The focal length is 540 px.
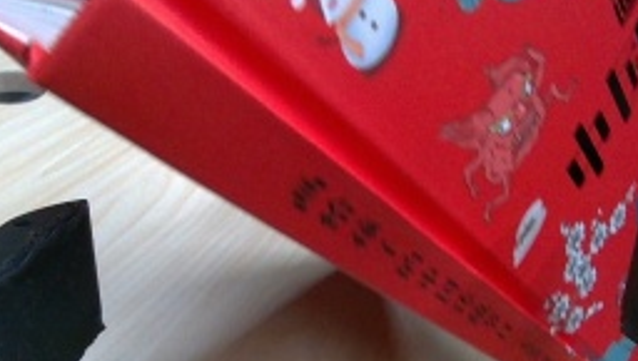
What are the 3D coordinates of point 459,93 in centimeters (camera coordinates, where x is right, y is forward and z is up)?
(2.2, 8.4, 1.4)

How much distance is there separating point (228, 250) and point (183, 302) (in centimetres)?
4.6

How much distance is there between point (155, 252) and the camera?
0.984 feet

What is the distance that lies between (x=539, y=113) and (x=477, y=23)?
0.024 metres

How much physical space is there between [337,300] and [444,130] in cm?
22.8

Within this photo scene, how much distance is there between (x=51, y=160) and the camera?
342mm

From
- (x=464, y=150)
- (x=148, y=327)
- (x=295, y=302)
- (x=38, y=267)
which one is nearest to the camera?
(x=38, y=267)

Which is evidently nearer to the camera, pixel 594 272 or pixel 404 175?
pixel 404 175

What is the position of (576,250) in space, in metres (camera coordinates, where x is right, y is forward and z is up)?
(0.057, 0.119, -0.015)

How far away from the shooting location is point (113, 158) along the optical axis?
357 millimetres

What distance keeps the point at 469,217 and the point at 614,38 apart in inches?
1.93

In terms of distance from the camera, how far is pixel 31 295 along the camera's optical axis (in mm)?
64

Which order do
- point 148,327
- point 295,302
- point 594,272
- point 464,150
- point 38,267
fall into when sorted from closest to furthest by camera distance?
point 38,267, point 464,150, point 594,272, point 148,327, point 295,302

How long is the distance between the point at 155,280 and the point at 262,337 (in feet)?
0.215

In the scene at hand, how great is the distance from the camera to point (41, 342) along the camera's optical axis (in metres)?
0.065

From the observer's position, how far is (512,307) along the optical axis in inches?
4.13

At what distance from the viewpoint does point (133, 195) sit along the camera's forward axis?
33.2cm

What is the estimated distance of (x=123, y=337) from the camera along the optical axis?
9.96 inches

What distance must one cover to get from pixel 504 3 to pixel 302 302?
0.231 meters

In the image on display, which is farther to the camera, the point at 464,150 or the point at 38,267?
the point at 464,150

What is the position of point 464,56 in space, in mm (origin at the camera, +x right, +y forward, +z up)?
(22, 83, 19)

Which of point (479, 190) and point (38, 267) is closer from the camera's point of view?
point (38, 267)

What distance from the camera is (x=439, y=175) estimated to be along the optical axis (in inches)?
3.36
